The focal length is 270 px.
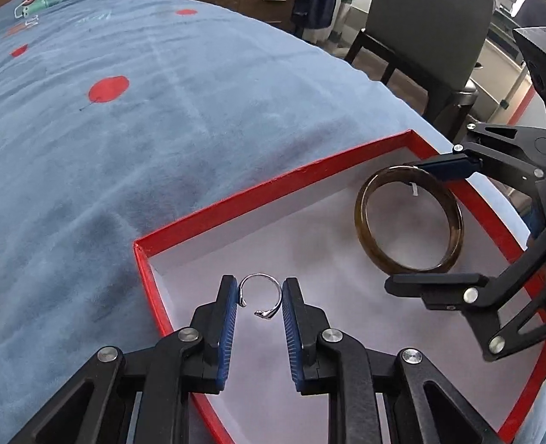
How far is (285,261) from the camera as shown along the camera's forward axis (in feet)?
0.46

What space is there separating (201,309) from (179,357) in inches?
1.29

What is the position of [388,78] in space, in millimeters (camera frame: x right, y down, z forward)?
(598, -719, 1111)

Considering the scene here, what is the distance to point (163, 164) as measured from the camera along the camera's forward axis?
0.509 feet

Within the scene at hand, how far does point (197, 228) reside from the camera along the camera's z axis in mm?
135

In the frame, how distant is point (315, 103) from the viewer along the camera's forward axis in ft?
0.71

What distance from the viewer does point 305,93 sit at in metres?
0.22

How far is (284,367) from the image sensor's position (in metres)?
0.11

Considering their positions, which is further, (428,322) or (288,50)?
(288,50)

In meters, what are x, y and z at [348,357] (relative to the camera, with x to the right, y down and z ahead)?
(0.023, 0.040, 0.069)

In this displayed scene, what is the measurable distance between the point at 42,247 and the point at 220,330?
12.5cm

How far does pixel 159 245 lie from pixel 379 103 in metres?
0.26

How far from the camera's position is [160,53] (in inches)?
9.61

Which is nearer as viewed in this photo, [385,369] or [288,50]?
[385,369]

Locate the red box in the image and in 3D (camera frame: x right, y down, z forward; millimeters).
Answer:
(342,164), at (48, -39, 174)

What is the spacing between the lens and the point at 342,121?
0.21 meters

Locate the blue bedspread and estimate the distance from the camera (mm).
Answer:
(122,138), 164 mm

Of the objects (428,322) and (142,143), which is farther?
(142,143)

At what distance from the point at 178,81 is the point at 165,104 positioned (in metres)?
0.04

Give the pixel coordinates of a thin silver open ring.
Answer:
(260,278)
